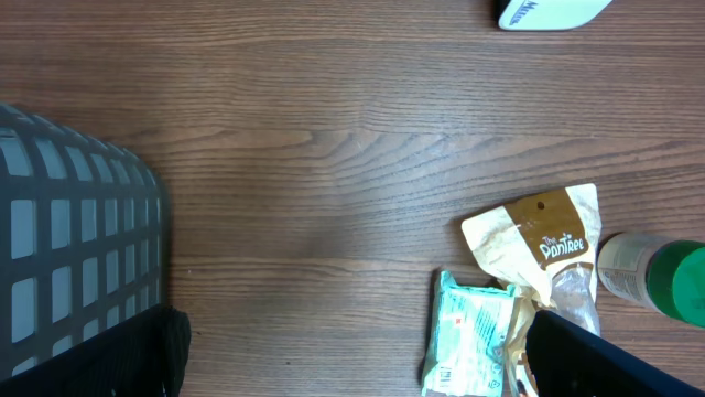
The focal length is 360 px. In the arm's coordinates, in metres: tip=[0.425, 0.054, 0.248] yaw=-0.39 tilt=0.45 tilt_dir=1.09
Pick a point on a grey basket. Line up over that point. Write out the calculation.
Grey basket: at (84, 199)
Where the gripper would land: (342, 232)
Gap right in the picture: about -0.146 m
Gap up in the picture: about 0.033 m
Picture right, in the arm's axes = (cos(yaw), sin(yaw)) = (cos(-0.39), sin(-0.39)) = (0.925, -0.380)
Picture up, in the arm's axes = (-sin(yaw), cos(yaw)) = (0.380, 0.925)
Move = gap right * picture right + gap up * picture up = -0.146 * (0.925, -0.380) + 0.033 * (0.380, 0.925) = (-0.123, 0.086) m
New position = tip + move = (0.425, 0.054) + (-0.123, 0.086) = (0.302, 0.140) m
Length of the move = sqrt((-0.123)^2 + 0.086^2) = 0.150 m
Lined up before moving (within 0.02 m)? 0.150 >= 0.02, so no
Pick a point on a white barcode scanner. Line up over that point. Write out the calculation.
White barcode scanner: at (559, 17)
Where the gripper would land: (342, 232)
Gap right in the picture: about 0.194 m
Gap up in the picture: about 0.199 m
Picture right, in the arm's axes = (cos(yaw), sin(yaw)) = (cos(-0.39), sin(-0.39)) = (0.925, -0.380)
Picture up, in the arm's axes = (-sin(yaw), cos(yaw)) = (0.380, 0.925)
Move = gap right * picture right + gap up * picture up = 0.194 * (0.925, -0.380) + 0.199 * (0.380, 0.925) = (0.255, 0.110) m
New position = tip + move = (0.425, 0.054) + (0.255, 0.110) = (0.680, 0.164) m
Length of the move = sqrt(0.255^2 + 0.110^2) = 0.278 m
Lined up before moving (within 0.02 m)? 0.278 >= 0.02, so no
